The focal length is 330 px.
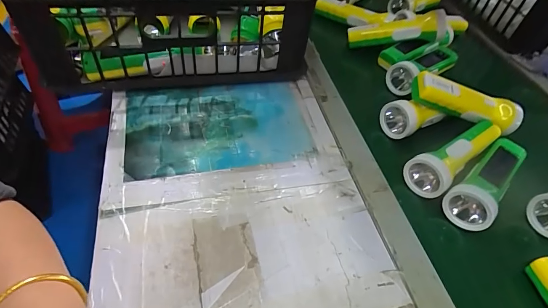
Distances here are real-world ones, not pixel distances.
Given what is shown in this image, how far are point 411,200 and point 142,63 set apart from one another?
1.360 feet

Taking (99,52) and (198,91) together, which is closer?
(99,52)

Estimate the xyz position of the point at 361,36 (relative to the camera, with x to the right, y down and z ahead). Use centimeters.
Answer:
(16.4, -22.0, 61.3)

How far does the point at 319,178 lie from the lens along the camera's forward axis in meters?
0.415

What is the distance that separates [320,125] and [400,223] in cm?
17.2

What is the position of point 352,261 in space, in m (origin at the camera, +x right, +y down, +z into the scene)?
(0.083, 0.114, 0.349)

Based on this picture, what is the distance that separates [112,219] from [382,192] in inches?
12.44

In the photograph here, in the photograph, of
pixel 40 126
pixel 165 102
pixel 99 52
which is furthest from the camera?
pixel 40 126

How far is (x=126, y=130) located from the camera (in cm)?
42.9

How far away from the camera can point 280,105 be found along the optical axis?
49.5 cm

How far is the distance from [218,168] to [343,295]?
202mm

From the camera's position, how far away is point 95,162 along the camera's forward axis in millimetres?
1348

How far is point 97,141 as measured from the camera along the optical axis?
132.5 centimetres

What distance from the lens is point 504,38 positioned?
0.714 metres

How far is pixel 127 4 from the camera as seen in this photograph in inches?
15.98

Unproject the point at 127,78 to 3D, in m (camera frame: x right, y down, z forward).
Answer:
(-0.210, -0.109, 0.472)

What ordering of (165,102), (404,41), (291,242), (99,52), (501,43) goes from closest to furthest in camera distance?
(291,242)
(99,52)
(165,102)
(404,41)
(501,43)

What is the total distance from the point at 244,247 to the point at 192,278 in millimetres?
59

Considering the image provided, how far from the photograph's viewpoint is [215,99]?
48.7 cm

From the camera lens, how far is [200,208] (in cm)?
36.9

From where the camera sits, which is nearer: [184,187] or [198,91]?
[184,187]

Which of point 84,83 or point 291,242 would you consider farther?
point 84,83

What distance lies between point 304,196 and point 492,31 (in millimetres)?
664
